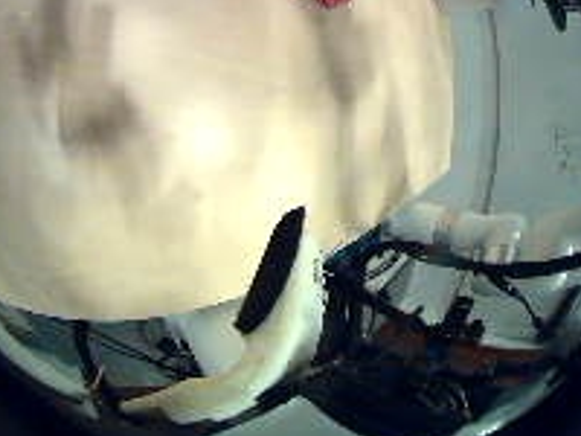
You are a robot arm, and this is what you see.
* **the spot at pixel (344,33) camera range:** 21 centimeters
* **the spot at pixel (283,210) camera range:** 26 centimeters
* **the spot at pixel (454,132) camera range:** 98 centimeters
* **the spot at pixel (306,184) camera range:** 27 centimeters
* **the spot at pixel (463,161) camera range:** 101 centimeters
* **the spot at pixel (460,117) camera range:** 92 centimeters
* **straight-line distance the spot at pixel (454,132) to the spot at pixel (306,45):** 119 centimeters
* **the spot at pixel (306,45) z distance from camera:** 18 centimeters
